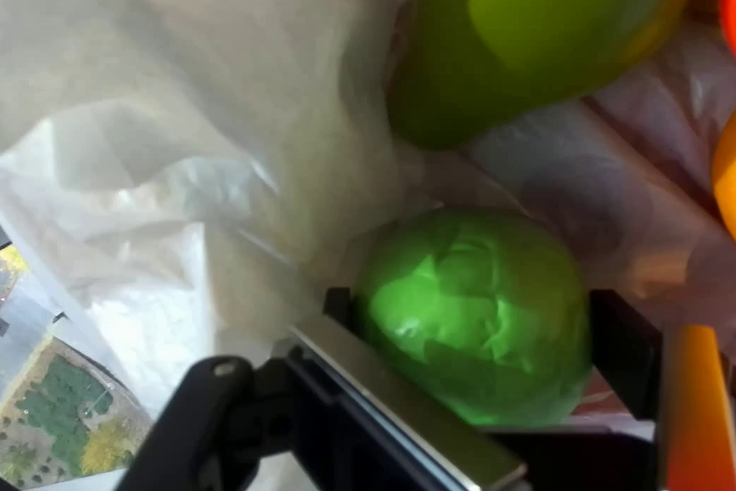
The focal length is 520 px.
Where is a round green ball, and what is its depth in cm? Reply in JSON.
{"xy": [474, 305], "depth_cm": 12.1}
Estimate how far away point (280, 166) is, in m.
0.117
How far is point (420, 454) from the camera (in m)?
0.078
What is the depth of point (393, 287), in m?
0.130
